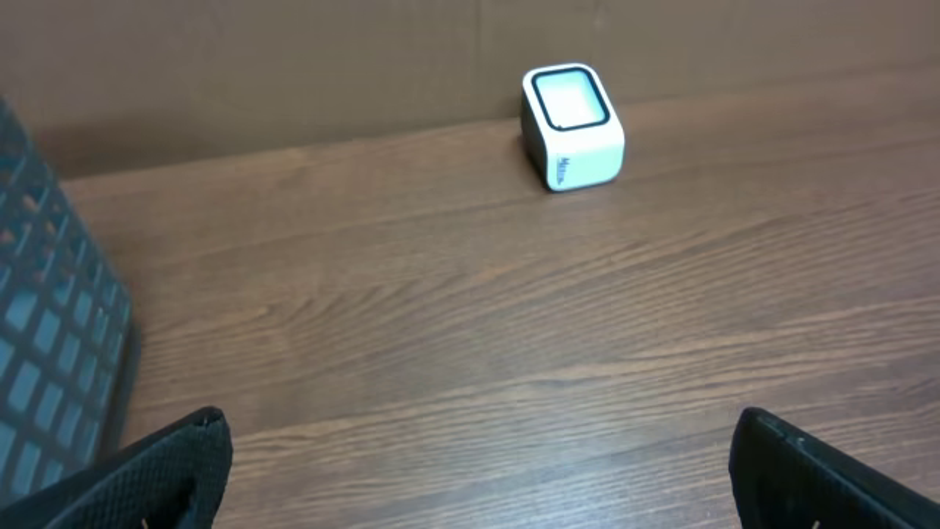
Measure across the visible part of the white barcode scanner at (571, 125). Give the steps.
Physical size ≈ 13.8 cm
Edges: (559, 65), (584, 186)
Size in the image = √((584 − 559)² + (186 − 65)²) = 124 px
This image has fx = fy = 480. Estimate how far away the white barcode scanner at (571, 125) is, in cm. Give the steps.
Distance from the camera = focal length × physical size ÷ size in the image = 480 × 13.8 ÷ 124 = 53.4 cm
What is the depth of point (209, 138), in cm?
58.0
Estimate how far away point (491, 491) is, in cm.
32.8
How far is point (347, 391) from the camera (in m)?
0.379
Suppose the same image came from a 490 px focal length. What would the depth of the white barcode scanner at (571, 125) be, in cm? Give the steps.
Distance from the camera = focal length × physical size ÷ size in the image = 490 × 13.8 ÷ 124 = 54.5 cm
